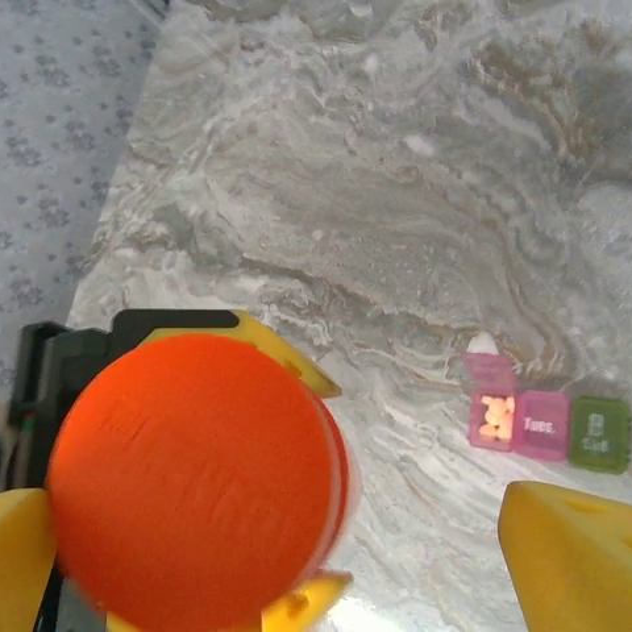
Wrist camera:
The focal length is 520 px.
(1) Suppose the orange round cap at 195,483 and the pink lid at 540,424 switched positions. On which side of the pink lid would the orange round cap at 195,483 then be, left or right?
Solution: right
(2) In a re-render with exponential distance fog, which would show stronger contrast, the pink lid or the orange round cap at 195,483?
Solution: the orange round cap
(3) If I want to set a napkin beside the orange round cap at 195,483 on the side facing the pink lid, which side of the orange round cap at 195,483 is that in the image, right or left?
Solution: right
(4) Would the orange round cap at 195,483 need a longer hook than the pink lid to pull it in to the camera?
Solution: no
